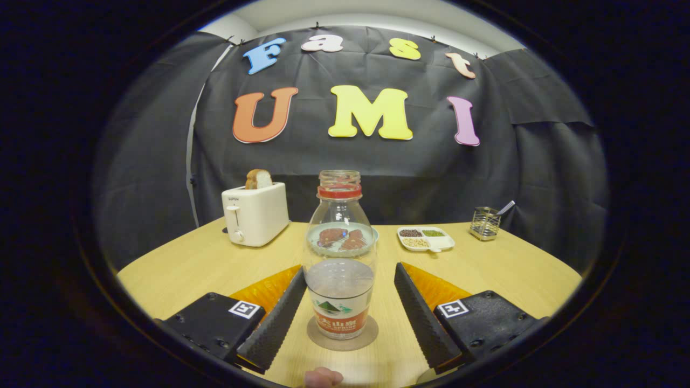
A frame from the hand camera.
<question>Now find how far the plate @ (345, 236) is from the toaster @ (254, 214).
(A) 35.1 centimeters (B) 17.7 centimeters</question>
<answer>(A)</answer>
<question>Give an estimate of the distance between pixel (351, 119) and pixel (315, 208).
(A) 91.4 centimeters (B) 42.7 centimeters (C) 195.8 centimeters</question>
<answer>(B)</answer>
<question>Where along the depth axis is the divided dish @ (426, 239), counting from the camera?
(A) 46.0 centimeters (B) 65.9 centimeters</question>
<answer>(A)</answer>
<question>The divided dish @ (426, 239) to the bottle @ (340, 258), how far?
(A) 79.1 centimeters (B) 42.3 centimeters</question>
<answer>(B)</answer>
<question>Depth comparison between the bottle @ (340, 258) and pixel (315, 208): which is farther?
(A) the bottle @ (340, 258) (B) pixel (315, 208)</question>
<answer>(B)</answer>
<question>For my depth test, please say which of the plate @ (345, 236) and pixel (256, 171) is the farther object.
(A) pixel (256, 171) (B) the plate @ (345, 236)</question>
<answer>(A)</answer>
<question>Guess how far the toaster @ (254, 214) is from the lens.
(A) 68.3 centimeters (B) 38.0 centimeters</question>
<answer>(B)</answer>
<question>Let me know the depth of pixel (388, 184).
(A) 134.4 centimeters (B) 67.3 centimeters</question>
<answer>(B)</answer>
